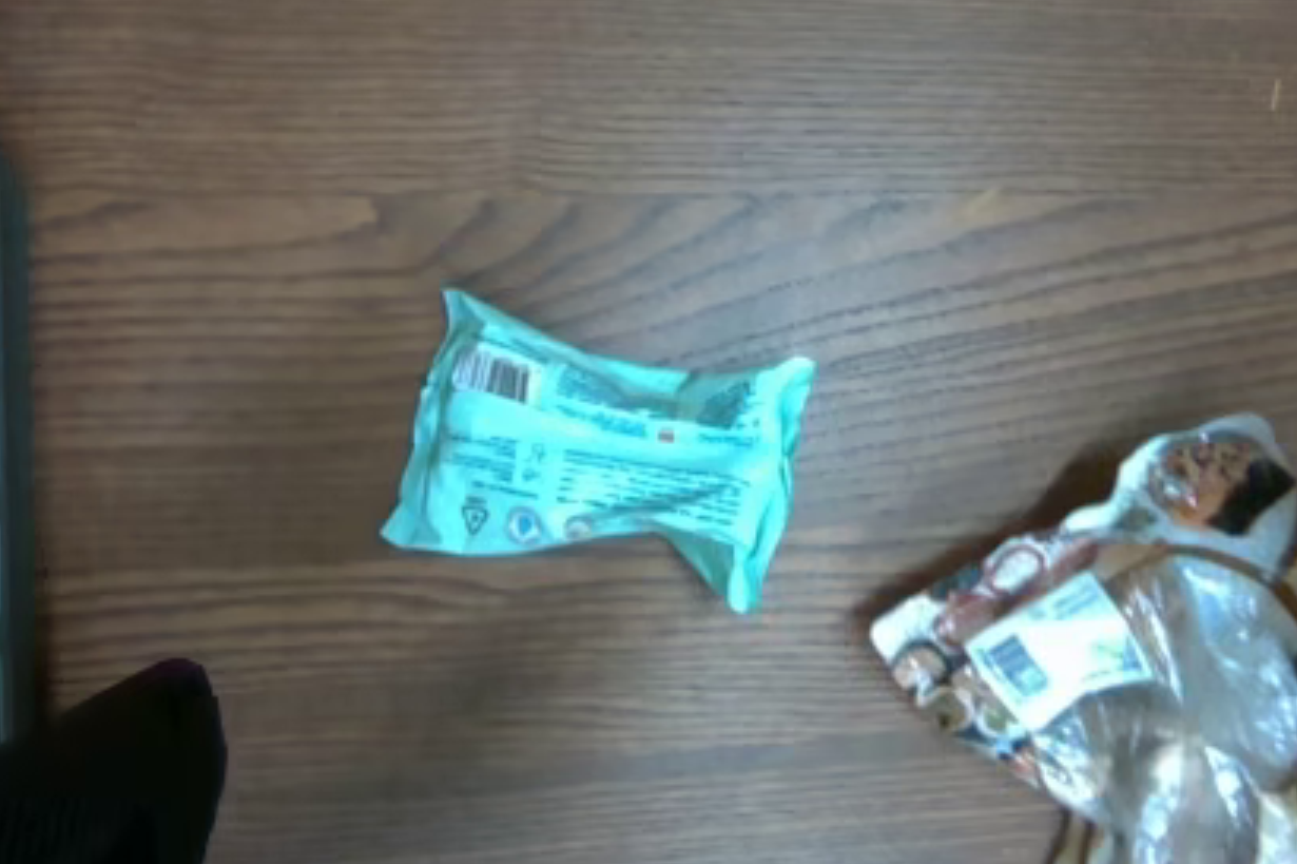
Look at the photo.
The label at 1054,653 is roughly 2 in across.
From where the picture was taken, the label at 1054,653 is about 14 in away.
